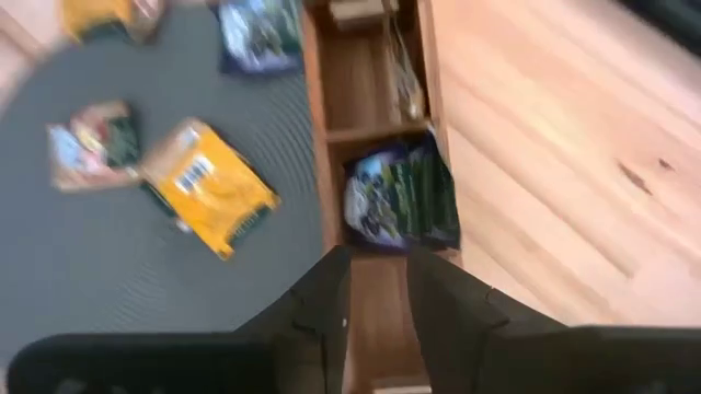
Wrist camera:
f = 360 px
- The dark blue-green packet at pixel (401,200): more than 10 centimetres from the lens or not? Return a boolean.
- True
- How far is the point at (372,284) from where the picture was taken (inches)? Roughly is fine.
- Approximately 9 inches
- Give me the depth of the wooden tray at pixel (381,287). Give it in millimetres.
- Approximately 230 millimetres
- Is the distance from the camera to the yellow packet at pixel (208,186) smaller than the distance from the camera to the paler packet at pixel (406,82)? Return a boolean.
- False
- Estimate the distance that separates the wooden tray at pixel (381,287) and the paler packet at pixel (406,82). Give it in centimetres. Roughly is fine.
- Approximately 13 centimetres
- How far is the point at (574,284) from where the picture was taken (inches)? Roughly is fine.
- Approximately 9 inches
